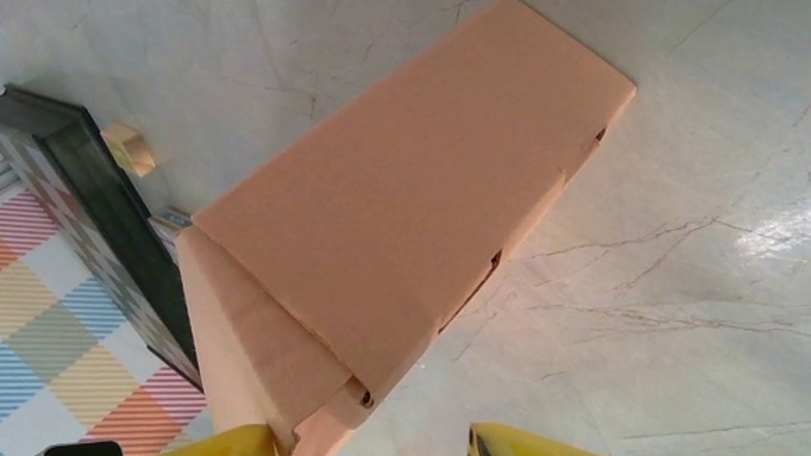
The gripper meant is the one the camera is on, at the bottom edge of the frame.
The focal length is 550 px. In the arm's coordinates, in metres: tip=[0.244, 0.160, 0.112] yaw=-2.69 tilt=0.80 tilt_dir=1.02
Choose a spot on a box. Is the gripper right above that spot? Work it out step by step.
Box: pixel (336, 262)
Where the gripper would land: (624, 151)
Offset right in the picture ≈ -0.021 m
Offset up in the picture ≈ 0.020 m, after correcting for the viewing angle (in raw pixels, the point is below the landing spot)
Picture right, in the arm's axes = (cos(yaw), sin(yaw)) = (cos(-2.69), sin(-2.69)) = (-0.900, -0.436)
Picture up, in the arm's axes = (-sin(yaw), cos(yaw)) = (0.436, -0.900)
Move = offset right × picture right + offset up × picture up = -0.021 × (-0.900, -0.436) + 0.020 × (0.436, -0.900) = (0.028, -0.009) m
Target = tip + move = (0.244, 0.160) + (0.028, -0.009) = (0.272, 0.151) m
Length of the move = √(0.028² + (-0.009)²) = 0.029 m
Lined up (within 0.02 m)? 0.029 ≥ 0.02, so no
